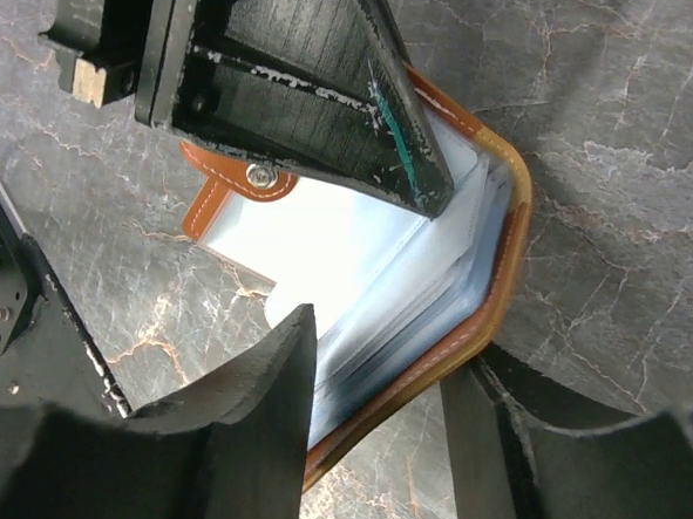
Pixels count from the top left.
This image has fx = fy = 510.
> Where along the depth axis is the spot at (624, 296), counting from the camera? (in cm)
14.9 centimetres
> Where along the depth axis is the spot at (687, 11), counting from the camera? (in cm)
14.2 centimetres
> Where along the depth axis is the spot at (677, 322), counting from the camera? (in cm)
14.0 centimetres
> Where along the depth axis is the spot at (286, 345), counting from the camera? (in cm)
10.9 centimetres
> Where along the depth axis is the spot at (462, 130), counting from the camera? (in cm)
14.6 centimetres
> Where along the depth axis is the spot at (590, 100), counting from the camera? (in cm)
15.8 centimetres
